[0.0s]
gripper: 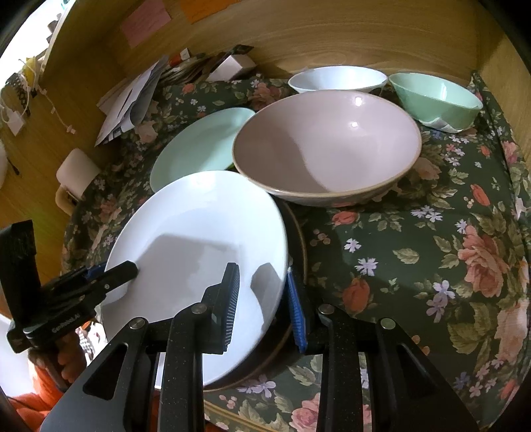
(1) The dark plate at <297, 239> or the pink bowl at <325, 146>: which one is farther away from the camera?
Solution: the pink bowl
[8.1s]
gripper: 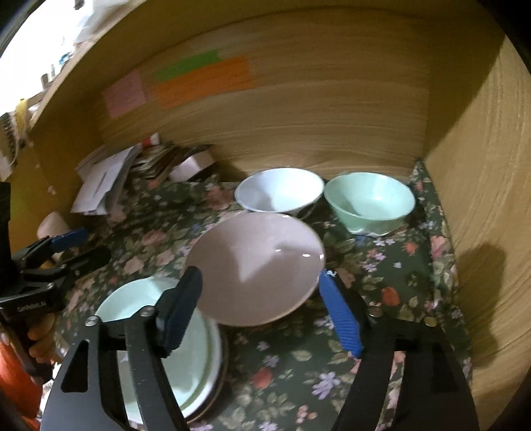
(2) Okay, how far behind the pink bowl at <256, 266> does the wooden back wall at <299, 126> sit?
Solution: approximately 0.067 m
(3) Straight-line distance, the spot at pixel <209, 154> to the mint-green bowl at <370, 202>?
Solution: approximately 0.332 m
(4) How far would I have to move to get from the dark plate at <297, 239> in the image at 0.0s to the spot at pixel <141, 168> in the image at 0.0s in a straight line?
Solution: approximately 0.355 m
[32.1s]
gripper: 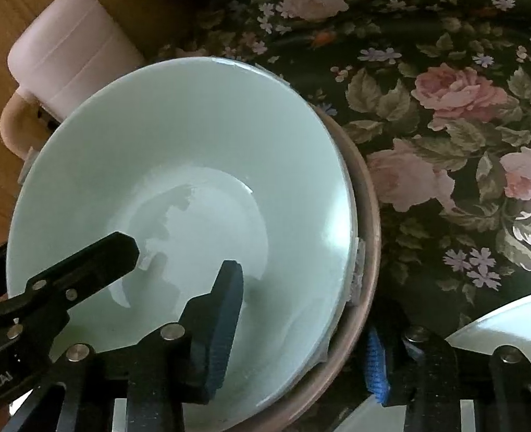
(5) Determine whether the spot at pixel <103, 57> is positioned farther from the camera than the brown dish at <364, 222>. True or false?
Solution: true
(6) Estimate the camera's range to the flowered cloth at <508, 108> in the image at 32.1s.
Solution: approximately 0.141 m
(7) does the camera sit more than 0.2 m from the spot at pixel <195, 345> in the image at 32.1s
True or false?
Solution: false
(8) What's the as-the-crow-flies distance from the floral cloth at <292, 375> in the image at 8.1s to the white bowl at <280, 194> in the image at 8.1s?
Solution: approximately 0.304 m
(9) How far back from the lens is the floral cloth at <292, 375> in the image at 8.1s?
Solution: approximately 0.155 m
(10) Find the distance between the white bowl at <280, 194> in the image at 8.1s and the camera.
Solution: approximately 0.386 m
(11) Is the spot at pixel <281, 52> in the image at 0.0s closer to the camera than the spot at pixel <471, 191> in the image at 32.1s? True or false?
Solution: false
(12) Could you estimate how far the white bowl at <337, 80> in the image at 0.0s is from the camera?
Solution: approximately 0.263 m
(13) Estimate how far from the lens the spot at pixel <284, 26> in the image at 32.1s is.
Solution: approximately 0.216 m
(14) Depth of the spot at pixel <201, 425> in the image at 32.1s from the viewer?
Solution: approximately 0.077 m
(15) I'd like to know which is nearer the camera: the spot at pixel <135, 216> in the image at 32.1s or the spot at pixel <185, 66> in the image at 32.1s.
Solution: the spot at pixel <185, 66> in the image at 32.1s
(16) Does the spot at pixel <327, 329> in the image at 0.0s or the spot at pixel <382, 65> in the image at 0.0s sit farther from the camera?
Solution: the spot at pixel <382, 65> in the image at 0.0s
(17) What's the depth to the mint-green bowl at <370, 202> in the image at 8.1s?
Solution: approximately 0.326 m
